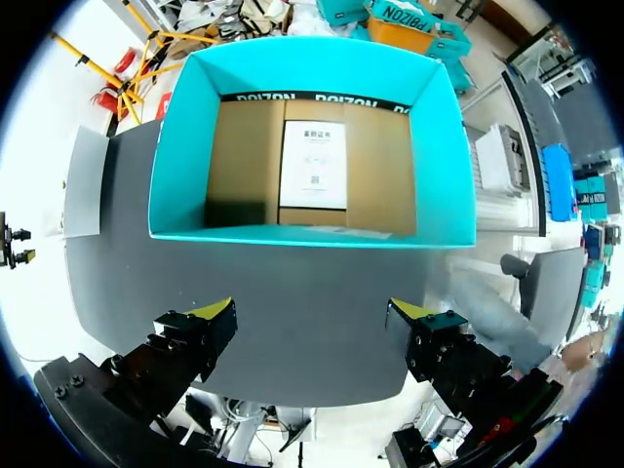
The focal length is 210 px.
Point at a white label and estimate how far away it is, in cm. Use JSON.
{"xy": [315, 161], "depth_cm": 34.4}
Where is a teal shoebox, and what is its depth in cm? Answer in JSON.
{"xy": [184, 147], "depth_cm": 24.7}
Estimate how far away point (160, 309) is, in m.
0.35
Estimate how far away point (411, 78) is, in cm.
24.2
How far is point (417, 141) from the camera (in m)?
0.32
